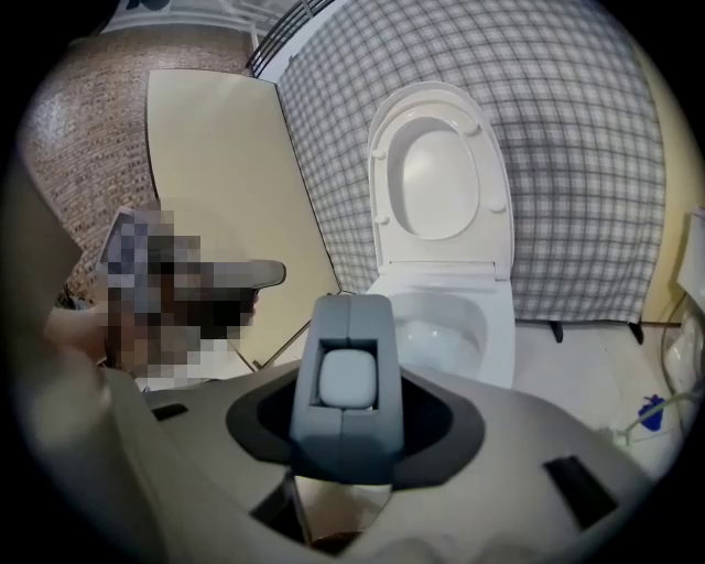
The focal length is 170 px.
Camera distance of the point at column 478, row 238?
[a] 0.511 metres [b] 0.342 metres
[b]
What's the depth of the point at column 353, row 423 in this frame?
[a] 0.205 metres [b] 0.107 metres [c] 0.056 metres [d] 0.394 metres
[c]
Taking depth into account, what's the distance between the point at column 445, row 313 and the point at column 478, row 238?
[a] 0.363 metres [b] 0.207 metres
[b]
